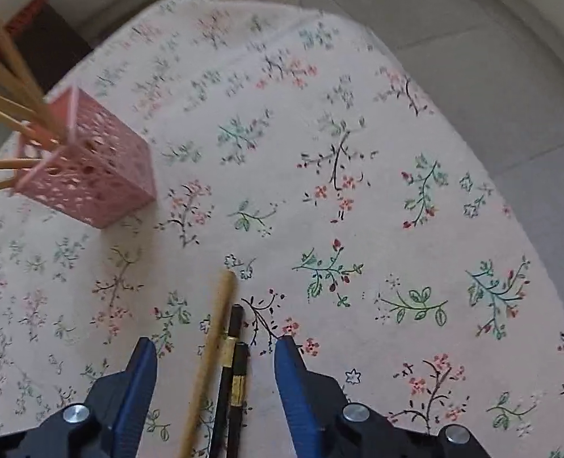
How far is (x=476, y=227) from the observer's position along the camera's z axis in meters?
0.201

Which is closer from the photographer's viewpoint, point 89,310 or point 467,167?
point 467,167

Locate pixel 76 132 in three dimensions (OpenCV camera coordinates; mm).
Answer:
(-134, -69, 200)

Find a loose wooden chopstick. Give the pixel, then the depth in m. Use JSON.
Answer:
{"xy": [198, 394], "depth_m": 0.212}

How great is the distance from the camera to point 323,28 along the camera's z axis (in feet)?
0.967

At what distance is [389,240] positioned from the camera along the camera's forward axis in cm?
21.5

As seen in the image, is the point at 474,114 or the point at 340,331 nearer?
the point at 340,331

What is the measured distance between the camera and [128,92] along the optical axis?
13.42 inches

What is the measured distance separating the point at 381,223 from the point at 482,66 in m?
0.535

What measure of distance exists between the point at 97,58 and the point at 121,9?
2.567 feet

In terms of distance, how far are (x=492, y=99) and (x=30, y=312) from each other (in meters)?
0.737

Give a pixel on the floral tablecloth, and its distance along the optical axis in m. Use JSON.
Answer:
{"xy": [392, 205], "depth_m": 0.222}

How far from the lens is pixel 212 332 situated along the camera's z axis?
0.223m

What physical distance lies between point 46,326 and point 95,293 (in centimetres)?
7.6

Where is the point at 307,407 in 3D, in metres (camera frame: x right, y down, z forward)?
(0.008, 0.044, 0.080)

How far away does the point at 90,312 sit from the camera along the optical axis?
264mm

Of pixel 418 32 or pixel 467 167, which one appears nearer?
pixel 467 167

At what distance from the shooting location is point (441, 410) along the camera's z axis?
0.171m

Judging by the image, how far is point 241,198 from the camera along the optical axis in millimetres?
256
